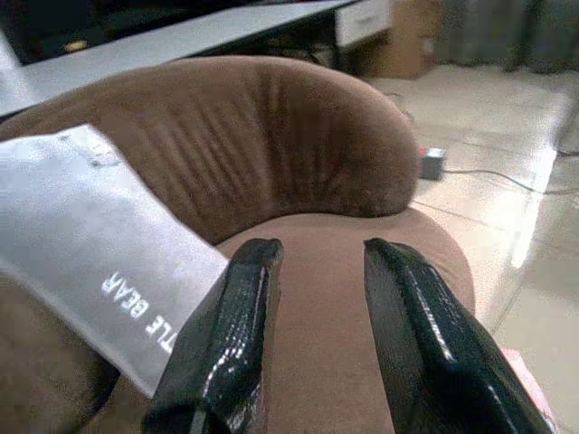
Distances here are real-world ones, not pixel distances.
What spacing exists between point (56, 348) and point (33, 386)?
4.9cm

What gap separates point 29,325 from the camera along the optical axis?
0.44 m

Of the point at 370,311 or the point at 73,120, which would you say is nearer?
the point at 370,311

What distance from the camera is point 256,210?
0.80 metres

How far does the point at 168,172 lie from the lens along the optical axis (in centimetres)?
69.2

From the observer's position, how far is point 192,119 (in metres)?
0.72

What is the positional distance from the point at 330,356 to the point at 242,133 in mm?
464

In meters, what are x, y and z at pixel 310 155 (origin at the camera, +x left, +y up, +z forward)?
(-0.038, 0.131, 0.763)

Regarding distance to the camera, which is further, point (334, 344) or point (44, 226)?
point (334, 344)

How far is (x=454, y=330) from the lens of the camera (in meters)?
0.06

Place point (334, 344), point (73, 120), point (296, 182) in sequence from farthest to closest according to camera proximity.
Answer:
point (296, 182) → point (73, 120) → point (334, 344)

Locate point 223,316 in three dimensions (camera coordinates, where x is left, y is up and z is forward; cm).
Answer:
(1.2, -1.7, 6.4)

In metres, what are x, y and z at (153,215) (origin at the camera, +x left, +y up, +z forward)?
(0.191, 0.004, 0.506)

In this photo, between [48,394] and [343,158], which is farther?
[343,158]

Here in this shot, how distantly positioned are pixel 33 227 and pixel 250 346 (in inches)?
17.93

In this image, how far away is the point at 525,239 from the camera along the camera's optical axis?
44.23 inches

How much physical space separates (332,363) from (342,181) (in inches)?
15.01

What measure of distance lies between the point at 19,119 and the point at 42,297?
0.36m

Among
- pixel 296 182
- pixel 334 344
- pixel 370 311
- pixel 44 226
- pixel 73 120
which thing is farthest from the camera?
pixel 296 182

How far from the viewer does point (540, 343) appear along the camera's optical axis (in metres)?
0.86

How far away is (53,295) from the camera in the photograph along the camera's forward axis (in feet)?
1.39

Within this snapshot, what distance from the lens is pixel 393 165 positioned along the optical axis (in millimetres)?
718

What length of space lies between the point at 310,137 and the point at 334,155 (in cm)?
6.1
